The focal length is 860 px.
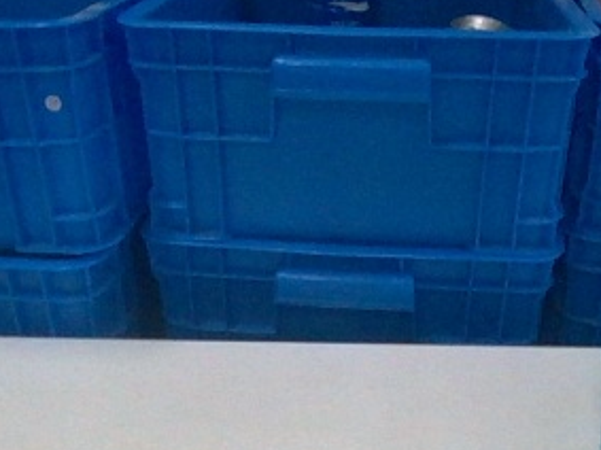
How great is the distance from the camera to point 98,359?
1.962ft

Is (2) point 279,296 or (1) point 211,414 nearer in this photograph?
(1) point 211,414

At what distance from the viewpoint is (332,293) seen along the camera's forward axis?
0.635m

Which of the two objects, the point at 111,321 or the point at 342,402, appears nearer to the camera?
the point at 342,402

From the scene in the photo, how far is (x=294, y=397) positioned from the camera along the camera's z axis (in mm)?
551

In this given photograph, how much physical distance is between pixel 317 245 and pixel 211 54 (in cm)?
15.4

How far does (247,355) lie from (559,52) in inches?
11.45

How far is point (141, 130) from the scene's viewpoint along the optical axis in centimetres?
65.5

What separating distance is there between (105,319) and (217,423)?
0.159 metres

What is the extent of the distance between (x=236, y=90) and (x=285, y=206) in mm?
90

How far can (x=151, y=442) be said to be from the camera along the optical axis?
0.514 metres

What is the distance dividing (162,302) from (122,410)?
0.152 m

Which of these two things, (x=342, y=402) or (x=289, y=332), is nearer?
(x=342, y=402)

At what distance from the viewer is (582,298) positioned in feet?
2.206

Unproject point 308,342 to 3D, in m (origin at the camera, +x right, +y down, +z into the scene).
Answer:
(0.006, 0.093, 0.670)

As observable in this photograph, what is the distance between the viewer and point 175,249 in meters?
0.654

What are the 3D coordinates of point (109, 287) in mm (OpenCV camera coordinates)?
(-140, 47, 640)

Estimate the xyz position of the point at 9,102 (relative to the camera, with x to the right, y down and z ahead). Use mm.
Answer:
(-186, -77, 576)

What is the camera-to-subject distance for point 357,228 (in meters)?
0.632

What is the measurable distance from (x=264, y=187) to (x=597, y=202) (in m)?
0.249

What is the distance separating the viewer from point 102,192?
616 mm
